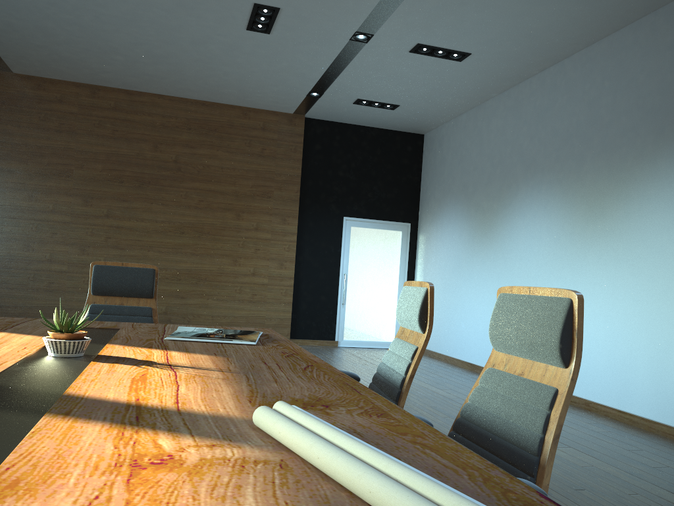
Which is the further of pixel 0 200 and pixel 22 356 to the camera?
pixel 0 200

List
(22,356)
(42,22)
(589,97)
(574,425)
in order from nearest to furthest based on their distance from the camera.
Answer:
(22,356)
(574,425)
(589,97)
(42,22)

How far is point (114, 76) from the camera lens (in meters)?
8.10

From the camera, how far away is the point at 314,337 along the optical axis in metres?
9.59

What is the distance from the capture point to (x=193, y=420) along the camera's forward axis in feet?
3.92

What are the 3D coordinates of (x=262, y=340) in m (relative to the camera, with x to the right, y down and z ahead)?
(-0.35, 0.28, 2.74)

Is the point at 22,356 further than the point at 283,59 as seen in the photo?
No

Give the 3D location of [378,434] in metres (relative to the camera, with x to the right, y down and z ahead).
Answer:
(0.08, 0.31, 1.18)

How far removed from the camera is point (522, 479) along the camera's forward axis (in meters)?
1.34

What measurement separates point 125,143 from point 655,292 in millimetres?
7233

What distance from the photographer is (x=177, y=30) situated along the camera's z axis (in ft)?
21.0

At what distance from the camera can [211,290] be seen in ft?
29.6

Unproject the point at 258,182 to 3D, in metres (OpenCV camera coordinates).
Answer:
(-1.24, -1.53, 9.20)

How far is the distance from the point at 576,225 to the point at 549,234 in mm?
459

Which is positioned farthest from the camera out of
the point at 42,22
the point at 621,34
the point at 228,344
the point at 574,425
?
the point at 42,22

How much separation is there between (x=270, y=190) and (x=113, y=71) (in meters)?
2.77

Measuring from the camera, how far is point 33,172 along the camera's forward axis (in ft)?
27.3

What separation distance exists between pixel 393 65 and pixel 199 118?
134 inches

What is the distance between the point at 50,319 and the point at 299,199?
264 inches

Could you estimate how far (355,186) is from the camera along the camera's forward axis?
32.0 ft

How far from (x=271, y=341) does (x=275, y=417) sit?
1.63 m

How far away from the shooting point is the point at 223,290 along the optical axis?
9078 mm
